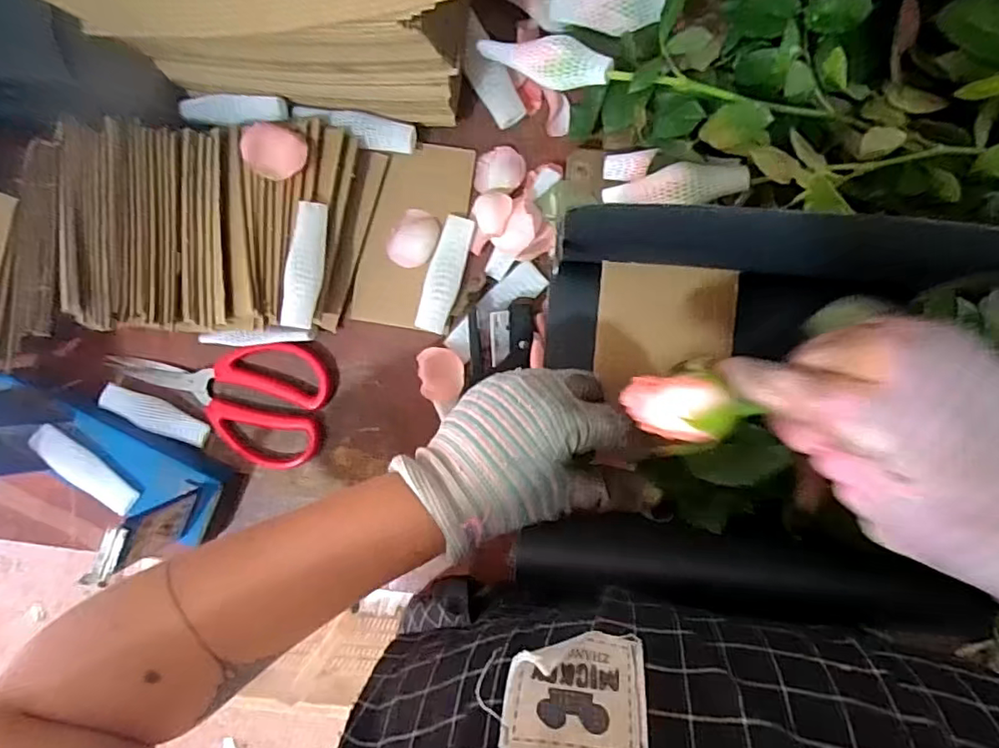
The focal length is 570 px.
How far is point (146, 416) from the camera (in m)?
0.45
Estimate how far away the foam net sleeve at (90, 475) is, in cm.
44.1
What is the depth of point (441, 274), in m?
0.42
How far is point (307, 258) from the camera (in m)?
0.40
